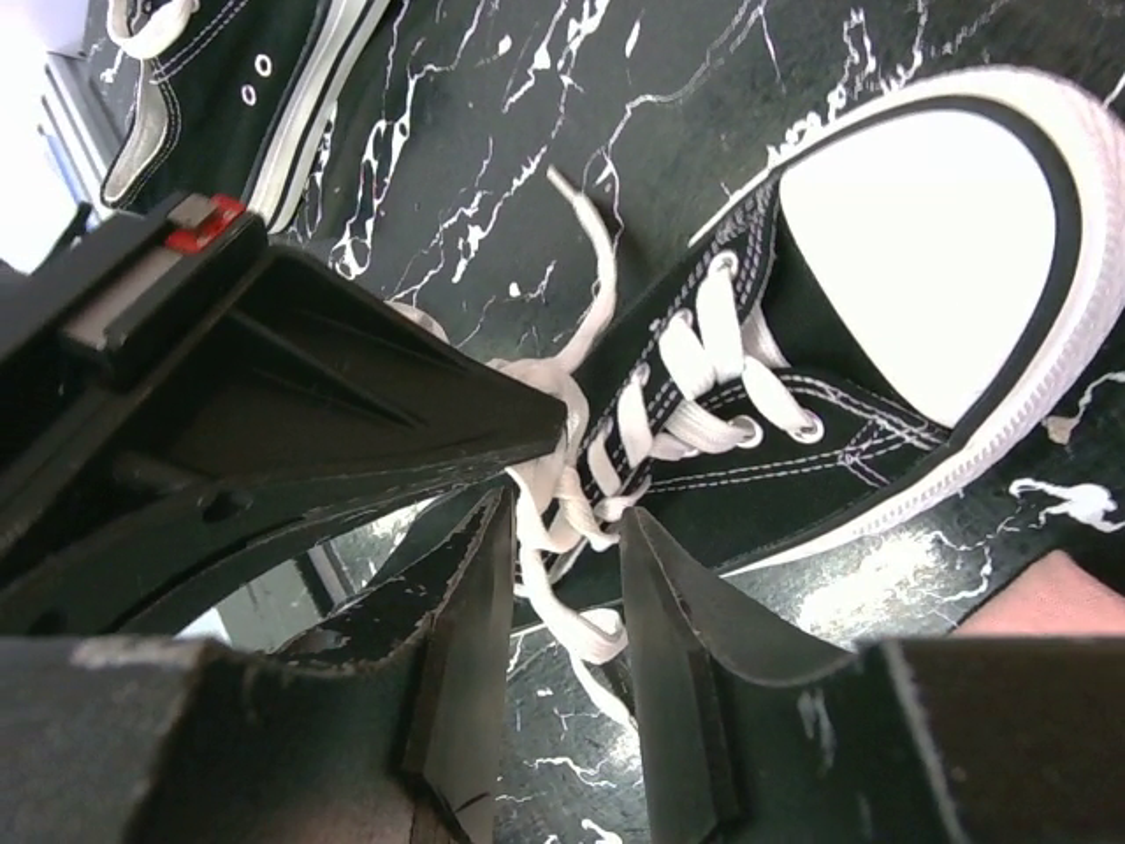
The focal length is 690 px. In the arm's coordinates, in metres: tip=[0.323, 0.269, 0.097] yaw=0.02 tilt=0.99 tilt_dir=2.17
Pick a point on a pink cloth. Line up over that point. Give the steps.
Pink cloth: at (1052, 598)
Spot straight below the gripper: (685, 484)
Error right in the picture ~ 0.084 m
Error up in the picture ~ -0.018 m
Picture right, in the arm's axes = (cos(yaw), sin(yaw)) = (cos(0.02), sin(0.02)) = (1.000, 0.020)
Picture up, in the arm's axes = (-sin(yaw), cos(yaw)) = (-0.020, 1.000)
Move = error right * picture right + error up * picture up = 0.084 * (1.000, 0.020) + (-0.018) * (-0.020, 1.000) = (0.084, -0.016) m
Goal = tip + move = (0.323, 0.269) + (0.084, -0.016) = (0.407, 0.253) m
Length of the move = sqrt(0.084**2 + (-0.016)**2) = 0.086 m
Lined up before moving (within 0.02 m)? 0.086 >= 0.02, so no
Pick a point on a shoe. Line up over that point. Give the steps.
Shoe: at (243, 78)
Spot straight below the gripper: (685, 484)
Error right in the picture ~ -0.216 m
Error up in the picture ~ 0.160 m
Picture right, in the arm's axes = (cos(yaw), sin(yaw)) = (cos(0.02), sin(0.02)) = (1.000, 0.020)
Picture up, in the arm's axes = (-sin(yaw), cos(yaw)) = (-0.020, 1.000)
Move = error right * picture right + error up * picture up = -0.216 * (1.000, 0.020) + 0.160 * (-0.020, 1.000) = (-0.219, 0.156) m
Goal = tip + move = (0.323, 0.269) + (-0.219, 0.156) = (0.104, 0.425) m
Length of the move = sqrt((-0.219)**2 + 0.156**2) = 0.269 m
Lined up before moving (within 0.02 m)? 0.269 >= 0.02, so no
